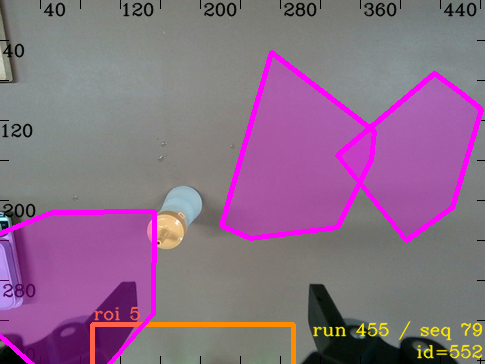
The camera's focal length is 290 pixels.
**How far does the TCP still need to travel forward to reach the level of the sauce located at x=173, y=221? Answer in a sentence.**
The sauce located at x=173, y=221 lies ahead of the gripper tips, along the gripper axis, by 25.2 centimetres.

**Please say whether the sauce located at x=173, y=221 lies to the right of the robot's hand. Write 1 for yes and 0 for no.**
0

